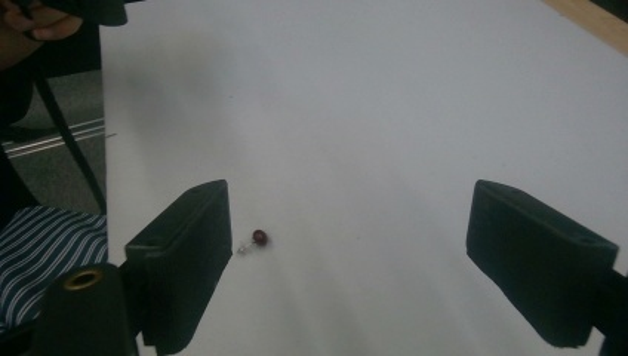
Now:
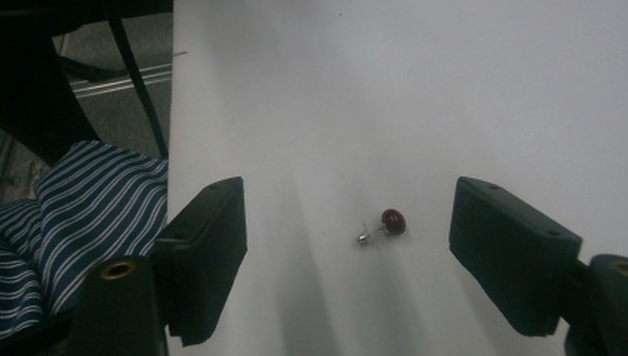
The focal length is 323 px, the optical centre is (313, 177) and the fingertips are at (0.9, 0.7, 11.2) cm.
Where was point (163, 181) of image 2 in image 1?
[104, 232]
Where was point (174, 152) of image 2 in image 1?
[112, 208]
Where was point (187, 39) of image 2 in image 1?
[116, 123]
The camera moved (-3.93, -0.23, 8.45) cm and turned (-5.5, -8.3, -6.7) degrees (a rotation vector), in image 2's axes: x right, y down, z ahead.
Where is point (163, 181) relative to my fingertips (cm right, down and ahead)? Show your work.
Match in image 1: (104, 232)
Lens distortion: small
Without the rotation = (104, 232) rotated by (5.5, 8.3, 6.7) degrees = (164, 178)
Shift in y = 178 - 181 = -3 px, too small to triangulate
Estimated depth ≈ 24.2 cm
Right of the camera = (x - centre x) · depth / focal length = (163 - 313) · 24.2 / 323 = -11.2 cm
Down from the camera = (y - centre y) · depth / focal length = (181 - 177) · 24.2 / 323 = 0.3 cm
Offset = (right, down, depth) - fingertips = (-11.2, 0.3, 24.2) - (0.9, 0.7, 11.2) = (-12.1, -0.4, 13.0) cm
Between the fingers? no
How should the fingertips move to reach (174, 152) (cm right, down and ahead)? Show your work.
Match in image 1: (112, 208)
Lens distortion: small
Without the rotation = (112, 208) rotated by (5.5, 8.3, 6.7) degrees = (172, 157)
Shift in y = 157 - 152 = 5 px, too small to triangulate
Estimated depth ≈ 16.1 cm
Right of the camera = (x - centre x) · depth / focal length = (174 - 313) · 16.1 / 323 = -6.9 cm
Down from the camera = (y - centre y) · depth / focal length = (152 - 177) · 16.1 / 323 = -1.2 cm
Offset = (right, down, depth) - fingertips = (-6.9, -1.2, 16.1) - (0.9, 0.7, 11.2) = (-7.8, -1.9, 4.9) cm
Between the fingers? no
